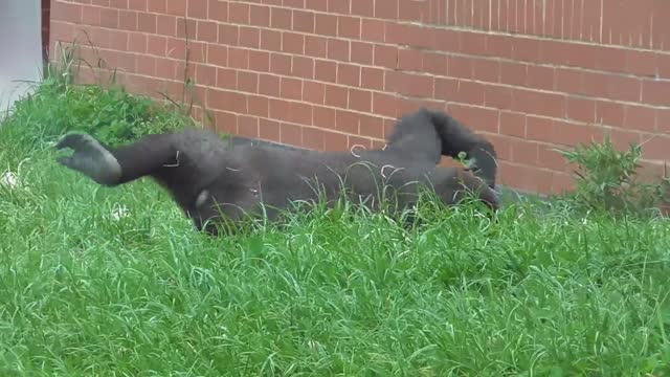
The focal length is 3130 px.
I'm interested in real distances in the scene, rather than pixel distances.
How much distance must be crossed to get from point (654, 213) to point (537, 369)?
4758 millimetres

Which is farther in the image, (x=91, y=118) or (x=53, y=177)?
(x=91, y=118)

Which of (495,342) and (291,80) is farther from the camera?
(291,80)

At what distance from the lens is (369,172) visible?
1362 centimetres

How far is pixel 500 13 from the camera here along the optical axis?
17.8 m

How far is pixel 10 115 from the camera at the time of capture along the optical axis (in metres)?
22.3

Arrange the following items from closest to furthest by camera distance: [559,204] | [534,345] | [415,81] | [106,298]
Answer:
[534,345] < [106,298] < [559,204] < [415,81]

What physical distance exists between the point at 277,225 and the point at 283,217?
0.15 m

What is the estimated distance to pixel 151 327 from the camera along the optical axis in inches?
433

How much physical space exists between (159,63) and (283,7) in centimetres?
220

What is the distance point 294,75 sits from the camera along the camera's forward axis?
819 inches

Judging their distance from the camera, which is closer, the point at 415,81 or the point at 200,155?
the point at 200,155

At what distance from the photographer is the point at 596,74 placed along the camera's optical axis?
16.9m

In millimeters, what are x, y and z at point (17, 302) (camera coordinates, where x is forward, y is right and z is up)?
(11961, -1213, -434)

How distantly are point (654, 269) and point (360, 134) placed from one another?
8.64 meters

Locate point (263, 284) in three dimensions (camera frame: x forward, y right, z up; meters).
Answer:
(11.67, -0.27, -0.36)

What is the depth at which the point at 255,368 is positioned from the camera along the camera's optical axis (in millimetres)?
10273

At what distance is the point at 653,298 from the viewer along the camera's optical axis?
1057cm

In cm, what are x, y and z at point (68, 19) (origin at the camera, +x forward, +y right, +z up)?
(2420, -206, 131)

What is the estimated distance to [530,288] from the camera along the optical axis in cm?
1104

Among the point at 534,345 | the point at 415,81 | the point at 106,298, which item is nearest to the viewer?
the point at 534,345

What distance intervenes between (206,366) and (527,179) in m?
7.67

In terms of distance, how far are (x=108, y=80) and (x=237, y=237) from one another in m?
10.9
